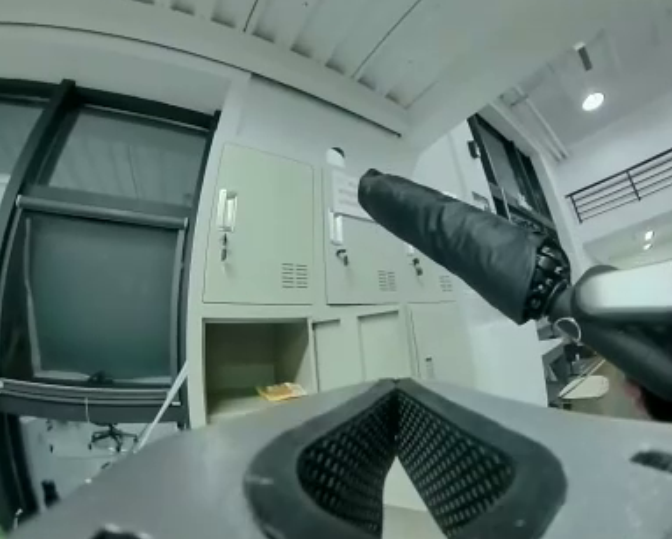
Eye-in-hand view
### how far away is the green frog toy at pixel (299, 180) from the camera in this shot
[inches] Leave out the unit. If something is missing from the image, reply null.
null

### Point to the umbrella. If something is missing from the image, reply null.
(465, 251)

